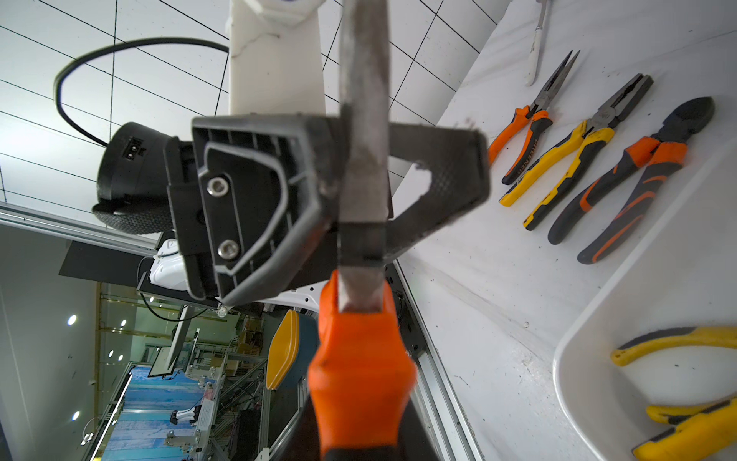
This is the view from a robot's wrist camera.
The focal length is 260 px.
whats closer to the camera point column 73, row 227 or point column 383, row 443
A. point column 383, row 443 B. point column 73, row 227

A.

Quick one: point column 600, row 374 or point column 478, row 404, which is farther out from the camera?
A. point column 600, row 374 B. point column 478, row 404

B.

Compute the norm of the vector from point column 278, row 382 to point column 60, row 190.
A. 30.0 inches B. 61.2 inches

A.

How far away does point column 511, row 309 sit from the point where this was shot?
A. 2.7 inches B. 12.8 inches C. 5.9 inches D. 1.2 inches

B.

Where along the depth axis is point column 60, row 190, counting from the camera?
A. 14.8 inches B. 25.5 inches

B.

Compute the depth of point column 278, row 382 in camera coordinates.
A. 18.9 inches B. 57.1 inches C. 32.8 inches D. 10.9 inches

C.

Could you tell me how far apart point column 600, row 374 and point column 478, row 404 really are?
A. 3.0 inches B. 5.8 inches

B.

